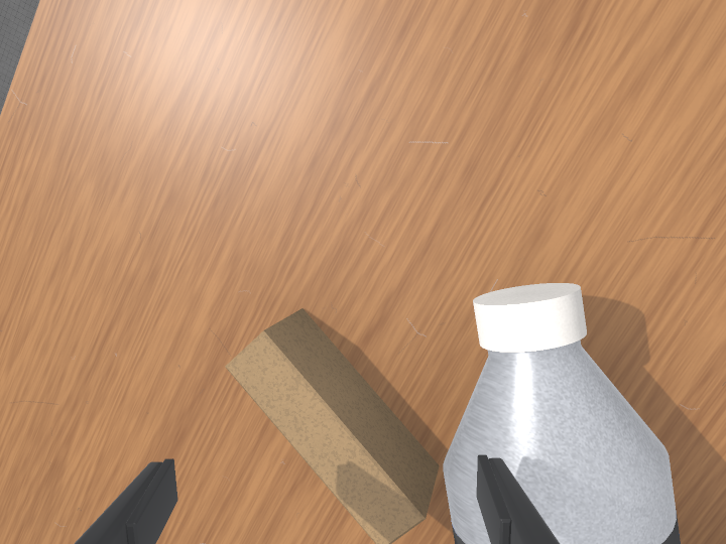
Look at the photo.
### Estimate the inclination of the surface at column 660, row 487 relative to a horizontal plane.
approx. 56°

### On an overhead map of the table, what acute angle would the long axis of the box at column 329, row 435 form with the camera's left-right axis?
approx. 47°

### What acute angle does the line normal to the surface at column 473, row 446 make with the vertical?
approx. 58°

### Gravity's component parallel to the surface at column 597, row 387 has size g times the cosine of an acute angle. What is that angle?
approx. 29°

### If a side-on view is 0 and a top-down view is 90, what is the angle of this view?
approx. 74°

